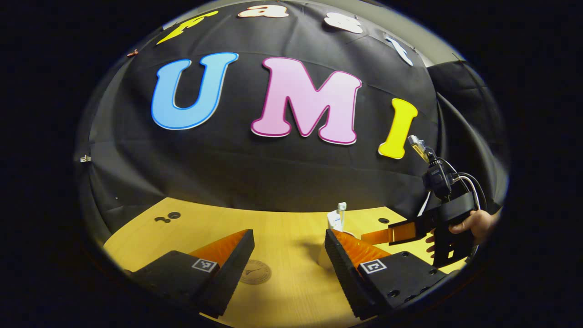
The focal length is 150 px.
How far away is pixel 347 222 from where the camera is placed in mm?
481

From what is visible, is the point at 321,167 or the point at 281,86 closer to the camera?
the point at 281,86

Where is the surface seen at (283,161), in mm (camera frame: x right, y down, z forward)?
(-26, -25, 480)

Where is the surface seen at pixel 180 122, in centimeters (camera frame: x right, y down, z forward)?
(-35.8, -16.9, 35.2)

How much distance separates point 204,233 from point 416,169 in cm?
101.1

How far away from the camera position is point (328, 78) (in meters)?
0.40

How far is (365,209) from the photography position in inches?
23.64

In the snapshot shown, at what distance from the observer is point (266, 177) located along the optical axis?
493 mm

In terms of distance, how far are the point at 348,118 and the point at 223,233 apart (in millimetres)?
589

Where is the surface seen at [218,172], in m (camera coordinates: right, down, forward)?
(-0.246, 0.019, 0.456)

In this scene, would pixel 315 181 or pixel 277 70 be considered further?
pixel 315 181

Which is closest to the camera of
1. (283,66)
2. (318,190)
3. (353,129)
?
(283,66)

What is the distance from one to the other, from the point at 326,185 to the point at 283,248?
1.012 ft

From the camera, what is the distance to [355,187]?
1.856 ft

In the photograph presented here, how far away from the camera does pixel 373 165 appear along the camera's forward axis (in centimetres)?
53.9

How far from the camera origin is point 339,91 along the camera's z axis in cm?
42.6

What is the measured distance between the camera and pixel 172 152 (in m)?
0.39

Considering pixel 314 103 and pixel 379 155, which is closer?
pixel 314 103

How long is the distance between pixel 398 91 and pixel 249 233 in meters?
0.79

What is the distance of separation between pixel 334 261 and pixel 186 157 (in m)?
0.53

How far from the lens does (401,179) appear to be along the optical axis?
1.939 ft

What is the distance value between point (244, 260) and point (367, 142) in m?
0.57

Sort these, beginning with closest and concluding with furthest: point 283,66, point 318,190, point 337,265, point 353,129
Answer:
point 337,265 < point 283,66 < point 353,129 < point 318,190
